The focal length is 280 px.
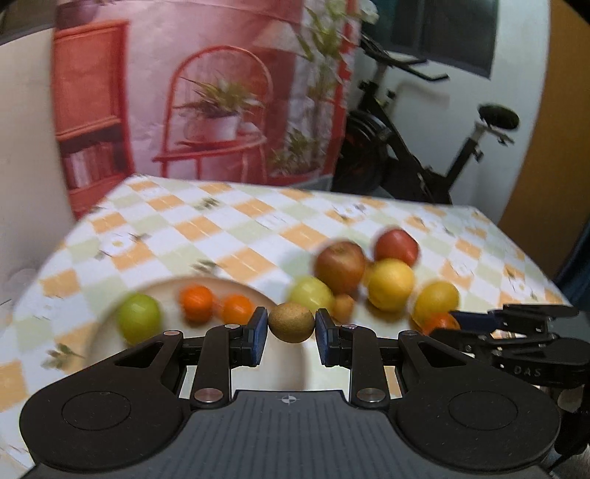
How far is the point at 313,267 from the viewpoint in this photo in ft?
0.98

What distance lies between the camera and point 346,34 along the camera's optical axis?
0.97 meters

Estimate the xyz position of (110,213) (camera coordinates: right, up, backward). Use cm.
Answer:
(-31.0, 6.1, -40.4)

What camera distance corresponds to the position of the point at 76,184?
1.893ft

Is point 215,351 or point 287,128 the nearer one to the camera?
point 215,351

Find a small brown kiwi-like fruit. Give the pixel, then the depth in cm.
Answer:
(291, 327), 14.9 cm

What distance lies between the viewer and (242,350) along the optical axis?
102 mm

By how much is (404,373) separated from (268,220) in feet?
1.23

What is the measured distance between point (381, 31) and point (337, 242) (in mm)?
1857

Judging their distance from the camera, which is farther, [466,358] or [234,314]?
[234,314]

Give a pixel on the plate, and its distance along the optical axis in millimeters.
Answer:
[162,291], 262 millimeters

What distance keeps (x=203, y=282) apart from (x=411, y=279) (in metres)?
0.23

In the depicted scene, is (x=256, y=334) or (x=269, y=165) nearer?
(x=256, y=334)

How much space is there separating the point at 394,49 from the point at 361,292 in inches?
69.99

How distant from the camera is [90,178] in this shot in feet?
1.98

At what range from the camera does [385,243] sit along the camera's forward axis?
33.5 centimetres

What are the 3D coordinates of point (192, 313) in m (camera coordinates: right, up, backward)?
(-0.091, -0.060, -0.244)

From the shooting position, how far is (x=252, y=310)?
0.24 meters

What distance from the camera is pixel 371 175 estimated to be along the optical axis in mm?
1407
